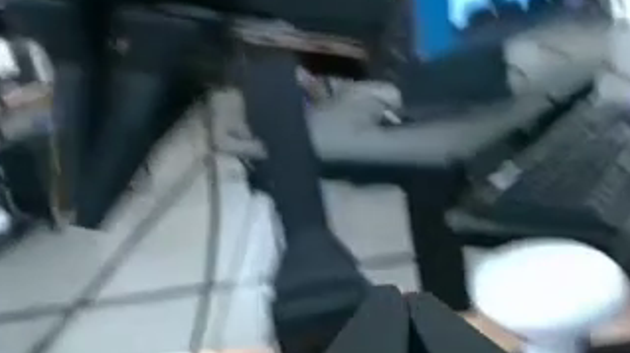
> The spot at pixel (498, 6) nearer to the lens than the spot at pixel (30, 217)? True or false?
True
> Along the viewing direction, how far away is the spot at pixel (520, 271)? Measure in inches. Tell me briefly.
Approximately 15.7 inches.
> Tell me the distance between the camera and the spot at pixel (74, 330). Measure in inches. Tell me briefly.
Depth: 109.0 inches.
> Quick one: depth of the spot at pixel (366, 310)? Measure in inches. Answer in a sentence.
I'd say 3.8 inches.
> Along the viewing direction, how far away is the spot at pixel (168, 269)? Measure in inches. Answer in a sentence.
I'd estimate 126.0 inches.
> Give me the range from the camera to the spot at pixel (573, 91). Measure in inches. Answer in a sentence.
I'd say 40.1 inches.
> How far from the spot at pixel (168, 269) is the spot at pixel (74, 330)? Measure in inches. Tell me briefly.
22.4 inches or so.
